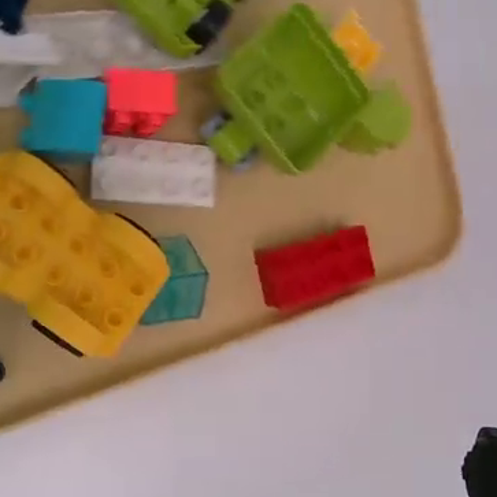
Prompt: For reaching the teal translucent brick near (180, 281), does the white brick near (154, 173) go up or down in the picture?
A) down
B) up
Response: A

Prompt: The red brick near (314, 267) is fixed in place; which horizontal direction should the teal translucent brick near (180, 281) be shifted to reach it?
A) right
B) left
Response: A

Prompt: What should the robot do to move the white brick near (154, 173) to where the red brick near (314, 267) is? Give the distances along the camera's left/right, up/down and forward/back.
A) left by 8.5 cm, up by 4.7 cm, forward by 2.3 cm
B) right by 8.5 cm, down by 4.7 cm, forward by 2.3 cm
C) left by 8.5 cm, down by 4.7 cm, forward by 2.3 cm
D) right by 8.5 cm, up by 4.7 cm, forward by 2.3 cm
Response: B

